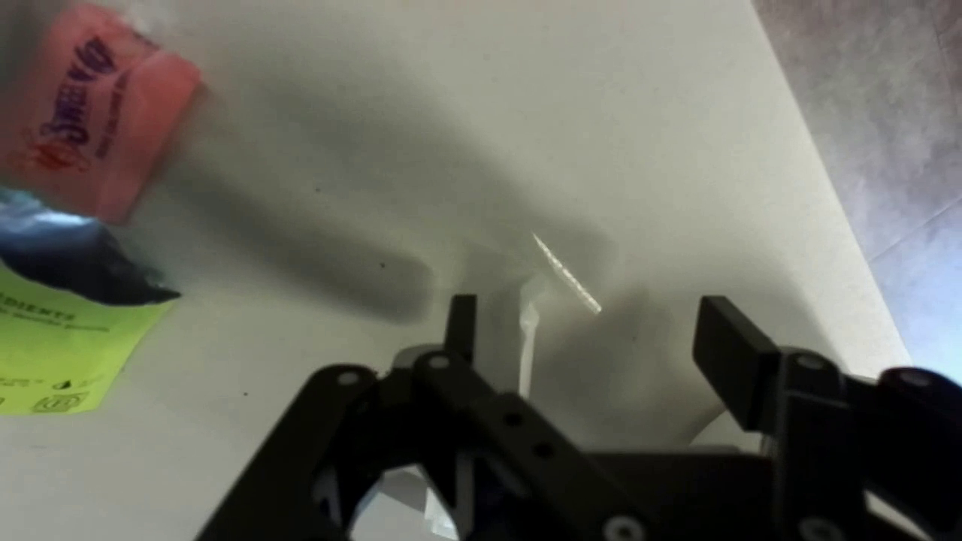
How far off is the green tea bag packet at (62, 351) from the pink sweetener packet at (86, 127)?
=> 0.053 metres
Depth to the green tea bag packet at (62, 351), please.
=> 0.130 metres
